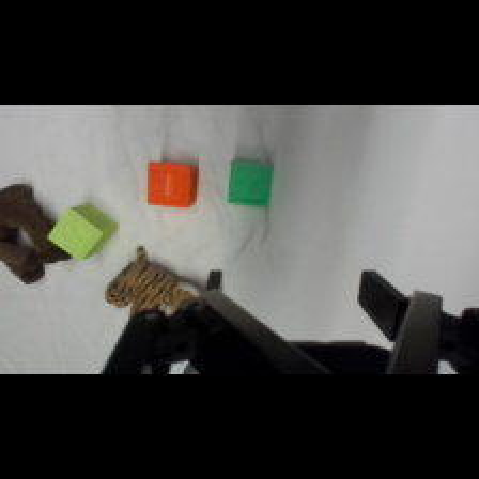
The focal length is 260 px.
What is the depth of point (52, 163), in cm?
37.3
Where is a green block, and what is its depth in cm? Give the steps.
Position in the image: (82, 232)
Edges: (68, 251), (97, 212)
Span in the image = √((97 - 68)² + (251 - 212)²) = 49 px
Physical span ≈ 6.6 cm
Distance from the camera = focal length × physical span / span in the image = 260 × 6.6 / 49 = 35.0 cm
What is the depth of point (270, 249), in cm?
40.5
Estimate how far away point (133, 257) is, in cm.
40.7
